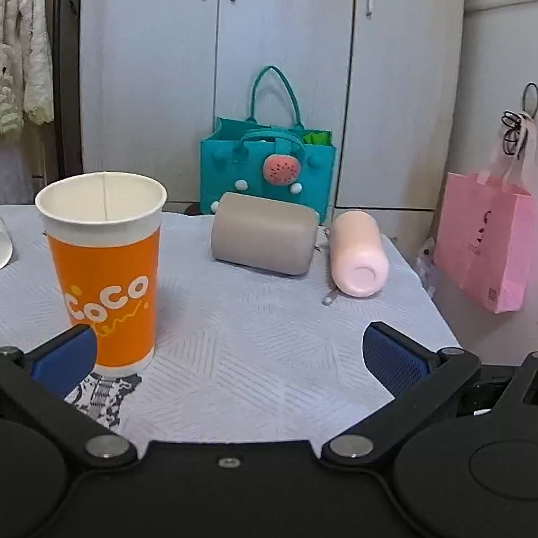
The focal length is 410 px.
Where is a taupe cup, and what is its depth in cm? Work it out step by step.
Location: (264, 233)
Edge pixels: (212, 225), (315, 244)
Span in the image = √((315 - 212)² + (244 - 225)²) = 105 px
True span ≈ 10.7 cm
Depth = focal length × true span / span in the image = 410 × 10.7 / 105 = 41.8 cm
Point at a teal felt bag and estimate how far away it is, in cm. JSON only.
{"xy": [268, 166], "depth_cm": 86.2}
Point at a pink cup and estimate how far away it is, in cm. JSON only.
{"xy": [358, 252], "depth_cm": 39.3}
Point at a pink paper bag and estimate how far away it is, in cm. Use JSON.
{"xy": [487, 238], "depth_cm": 79.6}
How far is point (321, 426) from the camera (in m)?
0.258
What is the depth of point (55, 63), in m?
0.805
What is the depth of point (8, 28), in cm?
77.8
